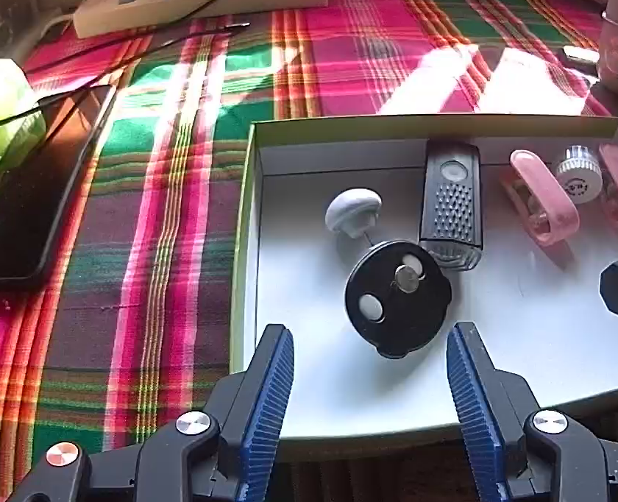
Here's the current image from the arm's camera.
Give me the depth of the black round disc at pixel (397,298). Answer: Around 16.6 cm.
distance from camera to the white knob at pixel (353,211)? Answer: Around 18.7 cm.
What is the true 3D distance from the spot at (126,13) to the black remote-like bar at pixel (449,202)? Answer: Around 35.4 cm.
